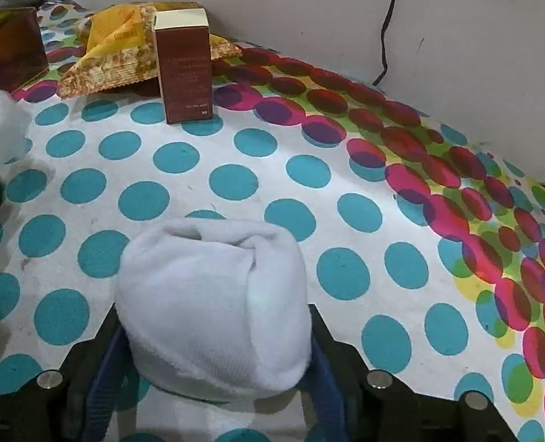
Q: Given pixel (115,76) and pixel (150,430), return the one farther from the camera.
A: pixel (115,76)
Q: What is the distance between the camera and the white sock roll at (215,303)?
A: roughly 84 millimeters
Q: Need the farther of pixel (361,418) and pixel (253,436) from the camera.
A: pixel (253,436)
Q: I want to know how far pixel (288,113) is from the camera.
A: roughly 218 millimeters
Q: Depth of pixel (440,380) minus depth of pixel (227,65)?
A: roughly -129 millimeters
